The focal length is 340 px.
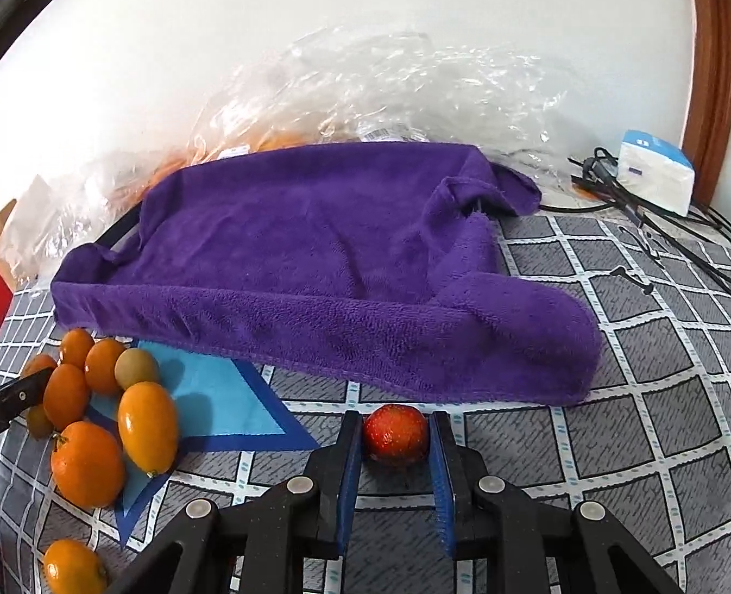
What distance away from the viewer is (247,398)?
5.54 inches

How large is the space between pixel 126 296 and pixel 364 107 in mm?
296

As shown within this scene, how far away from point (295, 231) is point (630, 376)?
8.75 inches

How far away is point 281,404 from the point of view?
5.37 inches

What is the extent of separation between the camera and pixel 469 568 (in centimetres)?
7.7

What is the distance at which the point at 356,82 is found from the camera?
33.5 centimetres

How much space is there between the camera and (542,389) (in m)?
0.12

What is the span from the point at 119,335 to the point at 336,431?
6.67 inches

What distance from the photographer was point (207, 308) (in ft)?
0.47

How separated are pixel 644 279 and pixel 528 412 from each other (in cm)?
12.4

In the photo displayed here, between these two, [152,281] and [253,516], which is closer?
[253,516]

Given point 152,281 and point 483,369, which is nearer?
point 483,369

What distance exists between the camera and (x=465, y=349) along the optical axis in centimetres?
11.5

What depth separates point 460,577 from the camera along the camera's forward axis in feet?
0.25

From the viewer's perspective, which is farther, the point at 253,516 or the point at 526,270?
the point at 526,270

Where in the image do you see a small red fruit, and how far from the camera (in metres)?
[396,434], 0.102 metres

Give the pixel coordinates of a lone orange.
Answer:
(74,571)

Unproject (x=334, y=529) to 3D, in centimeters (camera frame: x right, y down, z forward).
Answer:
(-0.8, 4.9, 5.9)

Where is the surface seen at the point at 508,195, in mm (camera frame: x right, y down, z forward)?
(108, -81, 234)
